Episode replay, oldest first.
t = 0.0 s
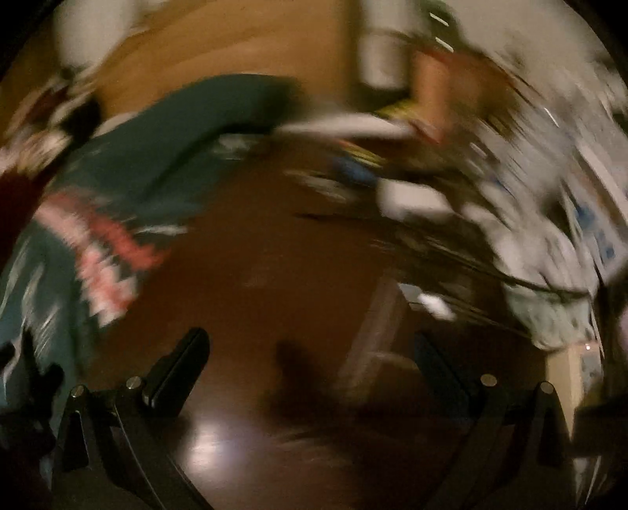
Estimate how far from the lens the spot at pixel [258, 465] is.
12.5 cm
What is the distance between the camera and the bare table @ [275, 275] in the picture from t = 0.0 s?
20.9 cm
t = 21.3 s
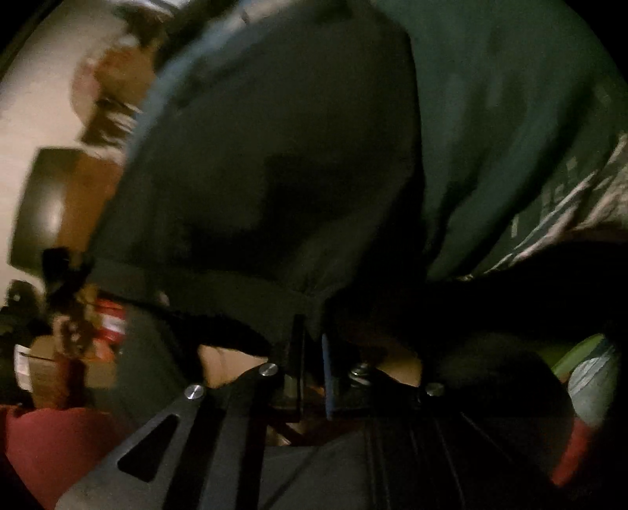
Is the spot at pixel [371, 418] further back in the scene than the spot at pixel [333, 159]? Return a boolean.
False
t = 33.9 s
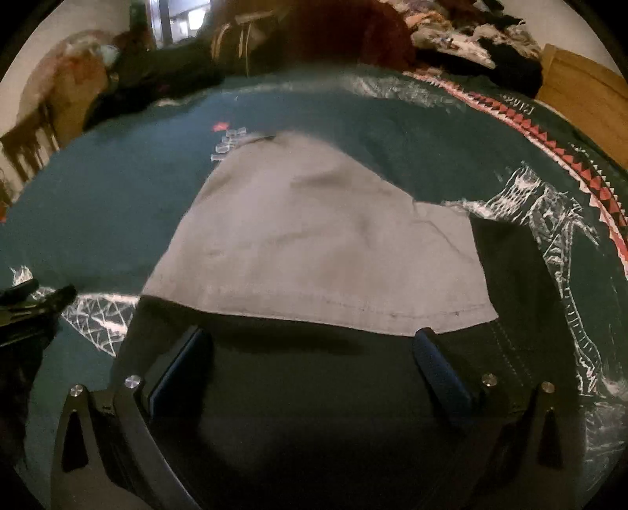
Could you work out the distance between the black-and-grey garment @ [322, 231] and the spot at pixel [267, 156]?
7.6 cm
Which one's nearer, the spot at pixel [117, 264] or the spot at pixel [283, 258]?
The spot at pixel [283, 258]
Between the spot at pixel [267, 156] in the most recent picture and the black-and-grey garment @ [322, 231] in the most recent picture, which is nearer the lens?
The black-and-grey garment @ [322, 231] in the most recent picture
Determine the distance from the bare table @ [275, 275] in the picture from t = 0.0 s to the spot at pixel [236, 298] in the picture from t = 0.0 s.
4.0 cm
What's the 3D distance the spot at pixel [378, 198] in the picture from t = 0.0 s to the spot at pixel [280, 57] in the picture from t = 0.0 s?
42.5 cm
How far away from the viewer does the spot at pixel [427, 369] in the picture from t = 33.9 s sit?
8.5 cm
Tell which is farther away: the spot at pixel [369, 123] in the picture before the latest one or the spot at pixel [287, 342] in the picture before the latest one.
The spot at pixel [369, 123] in the picture before the latest one
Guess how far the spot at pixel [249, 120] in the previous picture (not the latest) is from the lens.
14.1 cm
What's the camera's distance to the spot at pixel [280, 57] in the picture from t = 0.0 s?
38.0 cm
